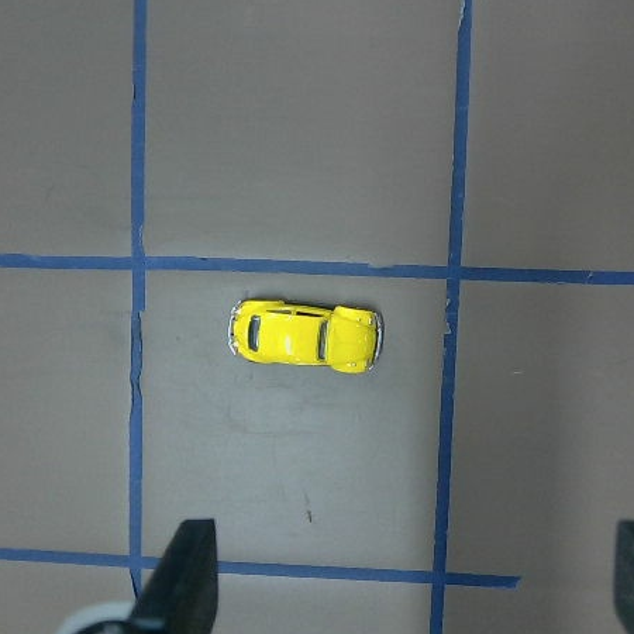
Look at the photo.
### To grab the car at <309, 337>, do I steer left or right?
Left, I think.

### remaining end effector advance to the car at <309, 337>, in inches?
Something like 12.0 in.

